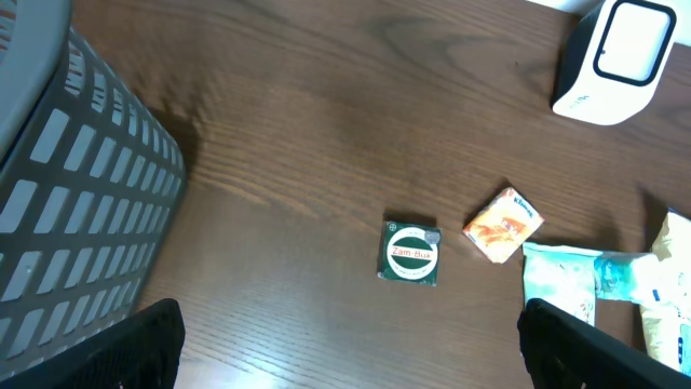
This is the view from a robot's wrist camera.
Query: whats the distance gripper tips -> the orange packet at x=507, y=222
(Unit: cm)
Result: 34.4 cm
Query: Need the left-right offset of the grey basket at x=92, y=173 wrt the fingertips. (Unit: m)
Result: left by 0.156 m
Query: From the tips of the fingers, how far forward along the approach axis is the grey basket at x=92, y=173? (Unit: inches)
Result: 5.0 in
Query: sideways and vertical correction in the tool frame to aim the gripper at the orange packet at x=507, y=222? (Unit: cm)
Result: right by 17.9 cm, down by 12.6 cm
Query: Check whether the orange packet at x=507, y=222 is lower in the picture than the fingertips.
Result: no
